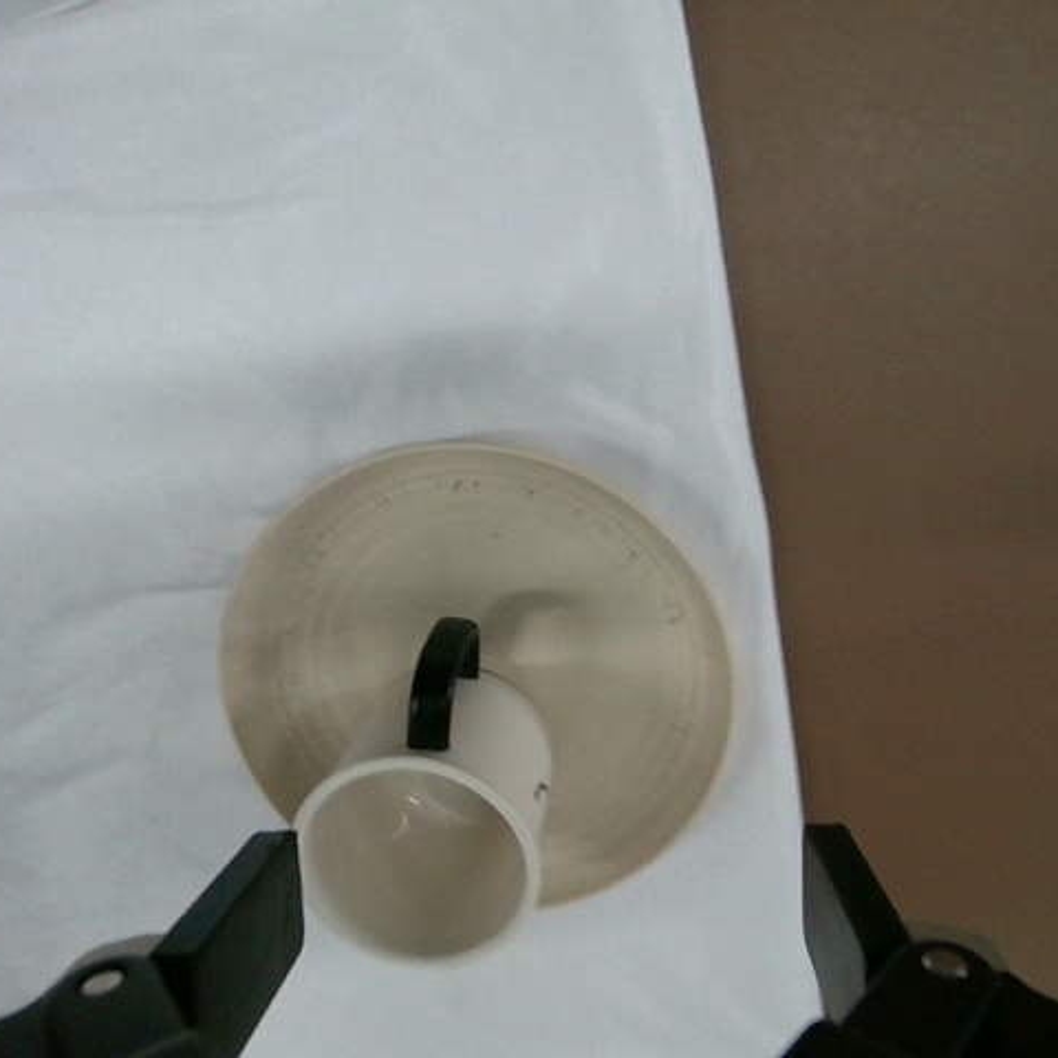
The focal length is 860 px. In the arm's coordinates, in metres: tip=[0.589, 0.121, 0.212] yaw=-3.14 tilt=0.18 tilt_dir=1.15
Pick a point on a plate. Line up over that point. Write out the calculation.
Plate: at (594, 585)
Spot straight below the gripper: (615, 532)
Offset right in the image: about -0.010 m
Offset up in the image: about -0.025 m
Image right, in the arm's axes = (cos(yaw), sin(yaw)) = (cos(-3.14), sin(-3.14)) = (-1.000, -0.002)
Image up, in the arm's axes = (-sin(yaw), cos(yaw)) = (0.002, -1.000)
Move = offset right * image right + offset up * image up = -0.010 * (-1.000, -0.002) + (-0.025) * (0.002, -1.000) = (0.010, 0.025) m
Target = tip + move = (0.589, 0.121) + (0.010, 0.025) = (0.599, 0.146) m
Distance to move = sqrt(0.010^2 + 0.025^2) = 0.027 m
Lined up already (within 0.02 m)? 0.027 >= 0.02, so no
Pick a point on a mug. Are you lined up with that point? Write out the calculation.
Mug: at (428, 856)
Spot straight below the gripper: (615, 532)
Offset right in the image: about -0.091 m
Offset up in the image: about -0.161 m
Image right, in the arm's axes = (cos(yaw), sin(yaw)) = (cos(-3.14), sin(-3.14)) = (-1.000, -0.002)
Image up, in the arm's axes = (-sin(yaw), cos(yaw)) = (0.002, -1.000)
Move = offset right * image right + offset up * image up = -0.091 * (-1.000, -0.002) + (-0.161) * (0.002, -1.000) = (0.091, 0.161) m
Target = tip + move = (0.589, 0.121) + (0.091, 0.161) = (0.680, 0.282) m
Distance to move = sqrt(0.091^2 + 0.161^2) = 0.185 m
Lined up (within 0.02 m)? 0.185 >= 0.02, so no
